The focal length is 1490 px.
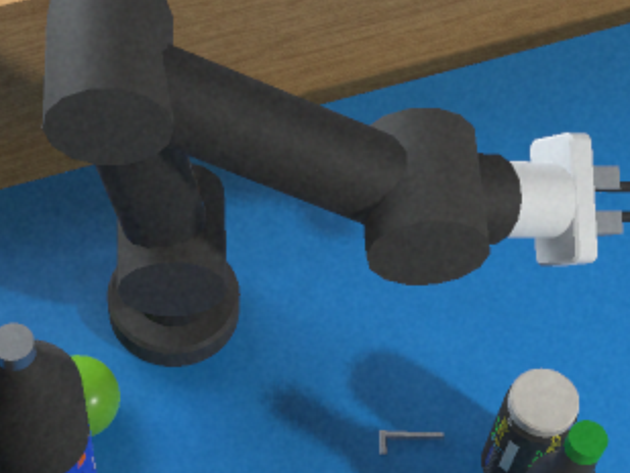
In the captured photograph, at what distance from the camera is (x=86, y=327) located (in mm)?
1409

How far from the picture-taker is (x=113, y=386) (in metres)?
1.32

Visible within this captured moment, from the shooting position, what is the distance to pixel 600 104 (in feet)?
5.21

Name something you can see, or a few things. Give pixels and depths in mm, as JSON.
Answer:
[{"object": "bottle", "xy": [33, 421], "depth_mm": 1085}]

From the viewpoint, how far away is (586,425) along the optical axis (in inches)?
44.62

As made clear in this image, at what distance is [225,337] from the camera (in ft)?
4.56

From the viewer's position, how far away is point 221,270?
127.6 cm

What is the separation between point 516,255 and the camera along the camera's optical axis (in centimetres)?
148.3

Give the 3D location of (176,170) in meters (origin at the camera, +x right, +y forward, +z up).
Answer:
(-0.110, 1.188, 0.053)

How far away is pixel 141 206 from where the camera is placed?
120.3 centimetres
